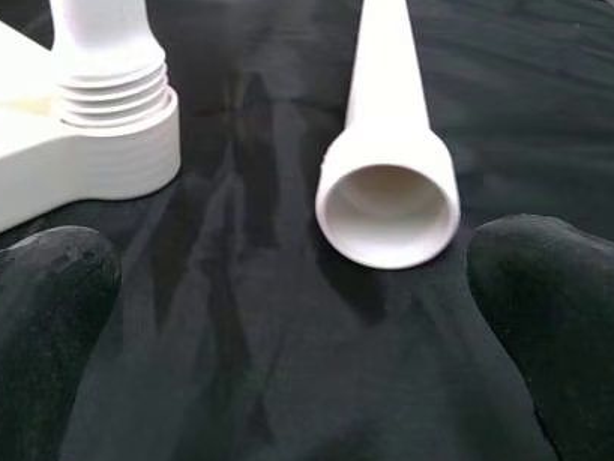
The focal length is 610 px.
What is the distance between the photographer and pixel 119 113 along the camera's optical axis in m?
0.240

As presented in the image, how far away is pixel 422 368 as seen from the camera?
20.3 cm

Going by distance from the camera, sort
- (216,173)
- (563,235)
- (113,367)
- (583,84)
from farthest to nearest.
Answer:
(583,84), (216,173), (113,367), (563,235)

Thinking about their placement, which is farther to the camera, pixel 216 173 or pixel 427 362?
pixel 216 173

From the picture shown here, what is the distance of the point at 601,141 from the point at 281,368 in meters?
0.242

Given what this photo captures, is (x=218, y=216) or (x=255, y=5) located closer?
(x=218, y=216)

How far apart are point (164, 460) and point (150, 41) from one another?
16.3cm

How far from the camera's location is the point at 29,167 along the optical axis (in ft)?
0.761

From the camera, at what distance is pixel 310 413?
18.7cm

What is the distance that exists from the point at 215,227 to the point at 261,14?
0.930 ft

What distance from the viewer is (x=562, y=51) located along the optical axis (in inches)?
17.61

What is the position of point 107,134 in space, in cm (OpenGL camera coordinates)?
(-8.2, 4.0, -24.1)

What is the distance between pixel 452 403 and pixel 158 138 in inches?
6.15

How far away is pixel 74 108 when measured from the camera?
237mm

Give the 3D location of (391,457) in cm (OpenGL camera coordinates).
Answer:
(2.3, -6.3, -17.7)

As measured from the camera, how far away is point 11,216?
23.8 centimetres

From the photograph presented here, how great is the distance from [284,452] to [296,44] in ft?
1.055

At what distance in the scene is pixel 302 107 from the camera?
0.349 m

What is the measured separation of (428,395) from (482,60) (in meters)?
0.295

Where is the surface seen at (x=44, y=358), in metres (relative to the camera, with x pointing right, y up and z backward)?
(-0.032, -0.016, -0.072)

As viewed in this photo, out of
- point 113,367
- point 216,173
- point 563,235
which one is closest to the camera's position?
point 563,235

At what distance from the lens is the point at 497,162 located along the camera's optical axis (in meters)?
0.314

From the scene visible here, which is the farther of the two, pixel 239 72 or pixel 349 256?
pixel 239 72
